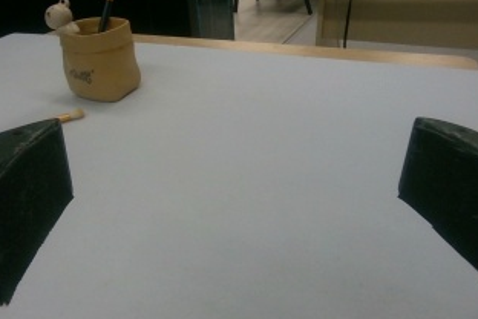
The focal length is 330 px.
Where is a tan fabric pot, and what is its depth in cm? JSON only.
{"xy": [100, 60], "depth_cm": 34.6}
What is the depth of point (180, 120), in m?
0.325
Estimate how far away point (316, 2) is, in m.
3.442
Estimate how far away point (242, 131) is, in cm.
29.8
